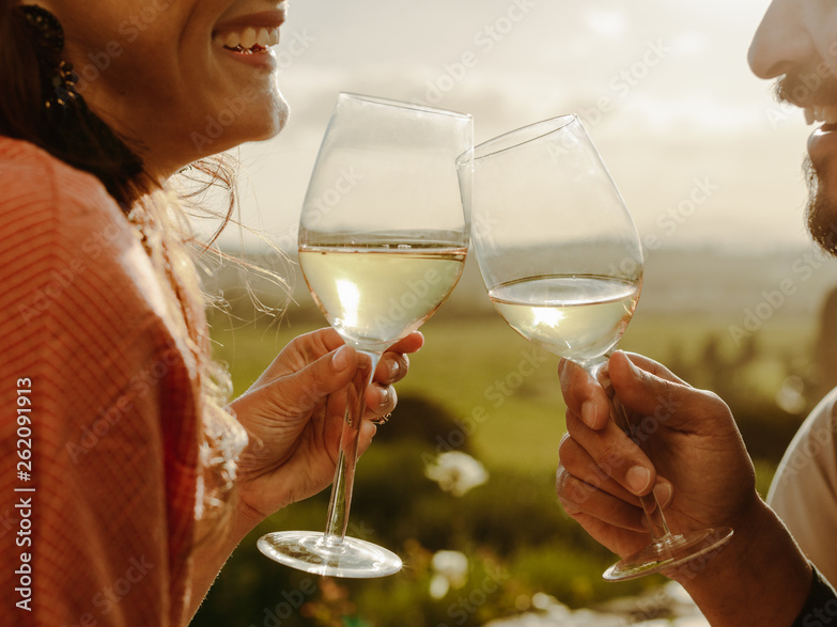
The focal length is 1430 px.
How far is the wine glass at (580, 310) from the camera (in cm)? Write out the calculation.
Edge pixels: (516, 129), (665, 570)
True span: about 22.5 cm
Span in the image = sqrt((665 - 516)^2 + (570 - 129)^2) = 465 px
Distance = focal length * true span / span in the image = 1430 * 22.5 / 465 = 69.2 cm
